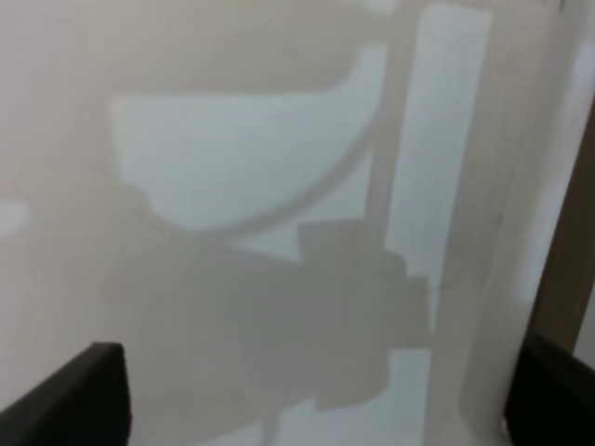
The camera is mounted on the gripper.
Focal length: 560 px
Q1. Depth estimate for pixel [89, 366], please. I need it in cm.
A1. around 10.4 cm

Q2. Estimate how far from the lens pixel [1, 225] is. I need it in cm.
A2. around 14.6 cm

Q3. How far is pixel [11, 427] from me, looking through this camera in cm?
A3. around 8.5 cm

Q4. Determine whether pixel [77, 397] or pixel [127, 399] is closer to the camera.
A4. pixel [77, 397]

Q5. What depth would a depth sensor at the camera report for pixel [57, 386] in cm?
A5. around 9.7 cm

